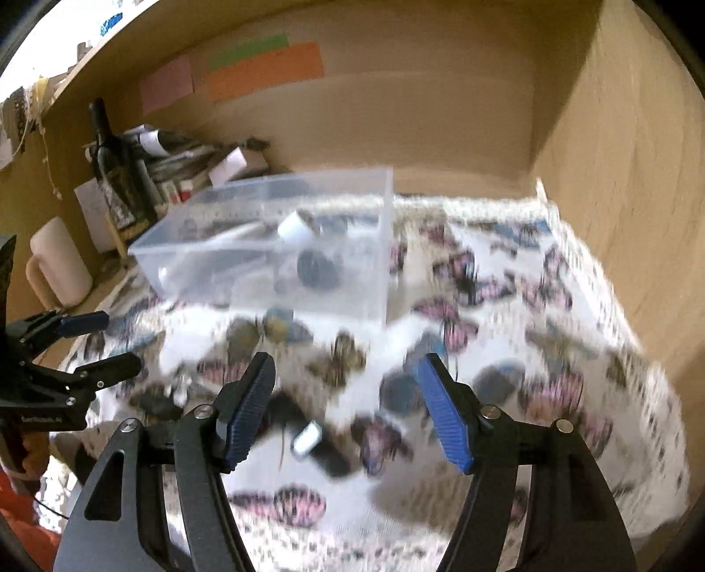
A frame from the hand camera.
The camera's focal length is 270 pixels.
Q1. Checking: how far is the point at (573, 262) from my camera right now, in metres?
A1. 0.220 m

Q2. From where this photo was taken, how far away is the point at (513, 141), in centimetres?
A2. 31.1 cm

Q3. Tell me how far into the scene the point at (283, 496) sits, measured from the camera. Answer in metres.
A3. 0.119 m

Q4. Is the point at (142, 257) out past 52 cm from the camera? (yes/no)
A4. No

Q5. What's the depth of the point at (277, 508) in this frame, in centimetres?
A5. 11.3 cm

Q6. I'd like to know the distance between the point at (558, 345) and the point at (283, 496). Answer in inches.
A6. 8.2 in

